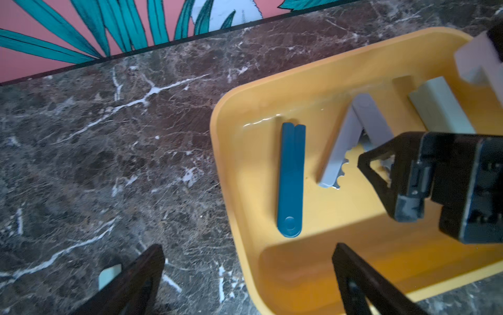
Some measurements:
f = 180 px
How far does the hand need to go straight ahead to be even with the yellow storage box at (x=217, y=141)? 12.5 centimeters
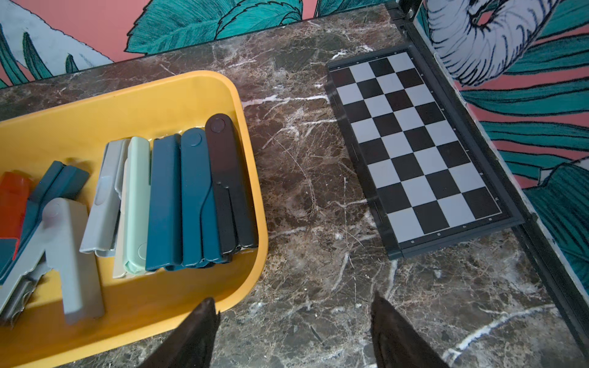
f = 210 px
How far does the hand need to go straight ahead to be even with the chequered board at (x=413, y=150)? 17.0 centimeters
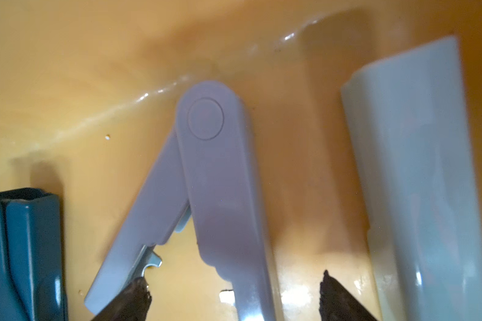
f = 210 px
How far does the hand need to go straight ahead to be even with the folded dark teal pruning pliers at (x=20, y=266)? 2.4 centimeters
